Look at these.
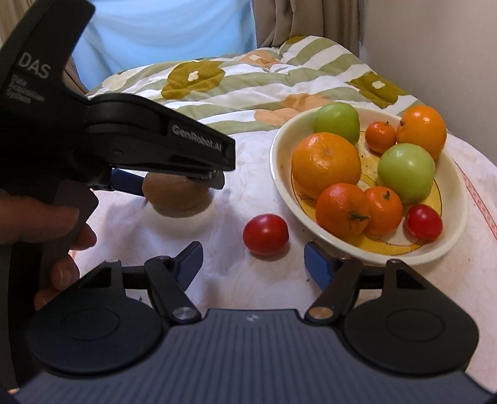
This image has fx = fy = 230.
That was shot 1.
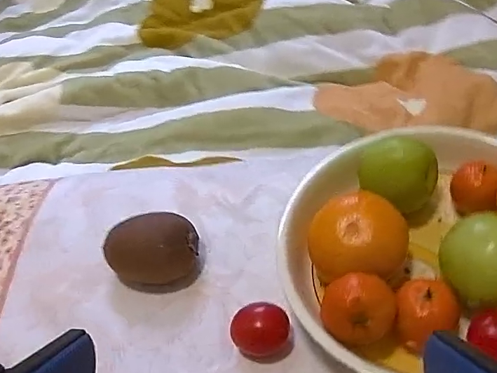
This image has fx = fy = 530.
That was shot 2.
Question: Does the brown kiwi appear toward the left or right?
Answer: left

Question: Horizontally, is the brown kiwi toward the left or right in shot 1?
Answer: left

